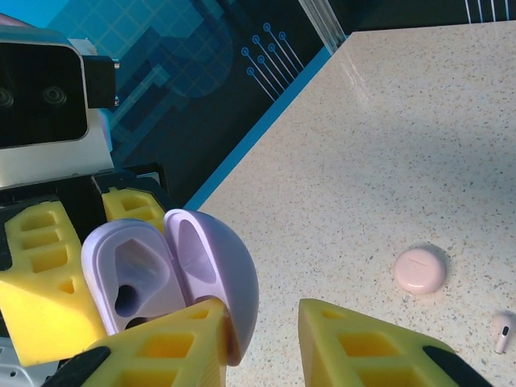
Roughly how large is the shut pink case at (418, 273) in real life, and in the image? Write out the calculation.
Physical span ~ 4.7 cm
Edges: (409, 292), (429, 252)
Span in the image = sqrt((429 - 409)**2 + (292 - 252)**2) = 45 px
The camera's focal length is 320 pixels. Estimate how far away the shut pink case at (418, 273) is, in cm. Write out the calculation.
Depth = focal length * physical span / span in the image = 320 * 4.7 / 45 = 33.4 cm
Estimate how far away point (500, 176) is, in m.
0.344
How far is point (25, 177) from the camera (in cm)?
14.5
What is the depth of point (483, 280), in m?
0.300
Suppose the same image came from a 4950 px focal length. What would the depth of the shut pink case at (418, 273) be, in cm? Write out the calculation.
Depth = focal length * physical span / span in the image = 4950 * 4.7 / 45 = 517.0 cm
